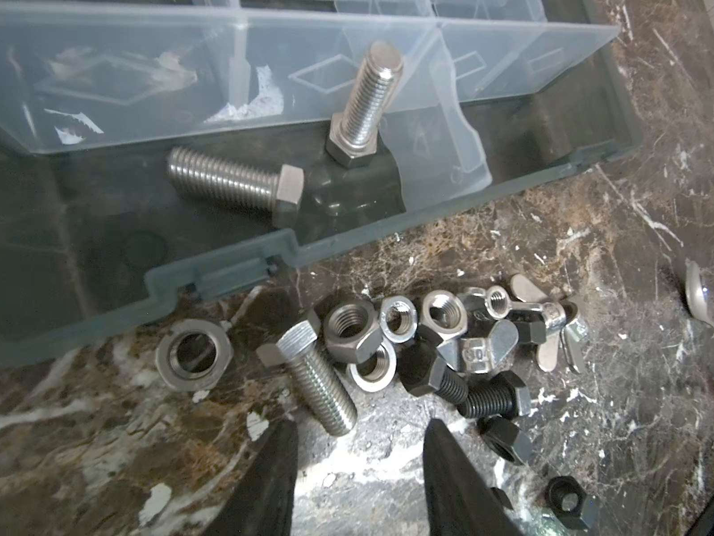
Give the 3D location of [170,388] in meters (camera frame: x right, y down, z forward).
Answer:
(-0.071, 0.043, 0.115)

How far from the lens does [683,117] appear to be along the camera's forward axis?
0.326 m

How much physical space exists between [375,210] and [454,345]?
0.252ft

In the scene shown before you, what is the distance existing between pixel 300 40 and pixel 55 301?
0.119 metres

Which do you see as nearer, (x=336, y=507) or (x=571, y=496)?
(x=336, y=507)

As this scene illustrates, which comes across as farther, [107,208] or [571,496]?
[571,496]

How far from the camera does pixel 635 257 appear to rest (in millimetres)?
249

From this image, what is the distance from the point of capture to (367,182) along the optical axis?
0.516 ft

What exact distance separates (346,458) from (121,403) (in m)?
0.092

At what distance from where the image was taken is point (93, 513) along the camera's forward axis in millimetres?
102

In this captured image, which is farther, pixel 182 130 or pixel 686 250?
pixel 686 250

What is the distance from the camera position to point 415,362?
0.142 metres

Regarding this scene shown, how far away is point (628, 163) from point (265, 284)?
0.328 m

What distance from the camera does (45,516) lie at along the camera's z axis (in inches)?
3.84

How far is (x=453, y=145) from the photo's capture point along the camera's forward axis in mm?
122

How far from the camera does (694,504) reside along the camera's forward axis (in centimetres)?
23.2

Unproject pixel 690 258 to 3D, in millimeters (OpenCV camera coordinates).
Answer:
(321, -9, 285)
